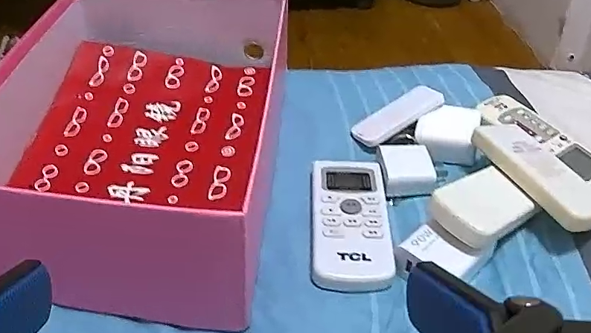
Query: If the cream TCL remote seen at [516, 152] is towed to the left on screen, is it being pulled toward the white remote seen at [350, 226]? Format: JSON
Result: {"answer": "yes"}
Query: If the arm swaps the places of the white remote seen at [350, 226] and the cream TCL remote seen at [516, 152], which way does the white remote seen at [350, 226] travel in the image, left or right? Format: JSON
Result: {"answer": "right"}
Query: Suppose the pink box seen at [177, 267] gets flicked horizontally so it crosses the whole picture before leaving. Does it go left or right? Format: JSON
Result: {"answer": "right"}
